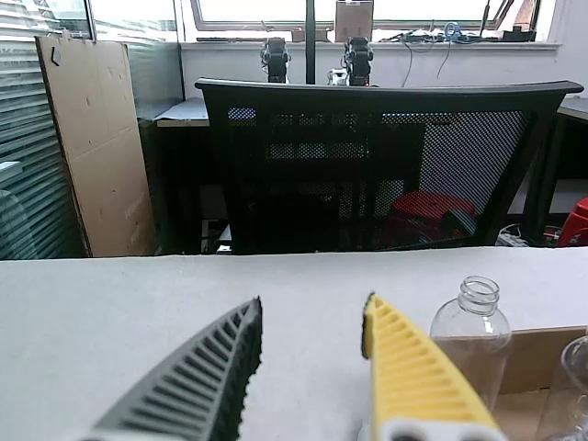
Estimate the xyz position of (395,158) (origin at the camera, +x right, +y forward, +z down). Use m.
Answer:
(0.136, 0.566, -0.085)

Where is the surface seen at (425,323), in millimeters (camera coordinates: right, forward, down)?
(115, 367, 91)

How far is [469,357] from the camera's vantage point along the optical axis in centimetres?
21.8

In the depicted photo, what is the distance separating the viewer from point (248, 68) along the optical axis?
6.232 ft

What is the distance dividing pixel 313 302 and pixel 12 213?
0.839 metres

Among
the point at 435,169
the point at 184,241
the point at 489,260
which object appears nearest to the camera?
the point at 489,260

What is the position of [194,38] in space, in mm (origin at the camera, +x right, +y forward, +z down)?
(-506, 2069, -909)

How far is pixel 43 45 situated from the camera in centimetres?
85.4

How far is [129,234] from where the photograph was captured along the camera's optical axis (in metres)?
1.216

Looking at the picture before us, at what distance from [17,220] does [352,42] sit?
931 millimetres

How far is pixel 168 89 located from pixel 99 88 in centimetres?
65.3

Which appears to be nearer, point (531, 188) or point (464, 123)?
point (464, 123)

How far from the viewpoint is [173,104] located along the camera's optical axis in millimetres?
1754

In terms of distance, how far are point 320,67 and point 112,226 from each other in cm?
125.6

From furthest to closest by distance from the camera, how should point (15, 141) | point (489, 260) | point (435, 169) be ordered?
point (15, 141), point (435, 169), point (489, 260)

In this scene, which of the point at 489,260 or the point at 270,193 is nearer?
the point at 489,260

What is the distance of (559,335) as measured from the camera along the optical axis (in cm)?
27.3

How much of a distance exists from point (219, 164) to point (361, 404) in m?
0.416

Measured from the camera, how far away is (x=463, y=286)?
21.8cm

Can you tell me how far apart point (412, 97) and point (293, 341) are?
11.94 inches

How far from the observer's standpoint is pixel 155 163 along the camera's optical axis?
1.459m

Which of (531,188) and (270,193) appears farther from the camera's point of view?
(531,188)

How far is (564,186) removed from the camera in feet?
6.697
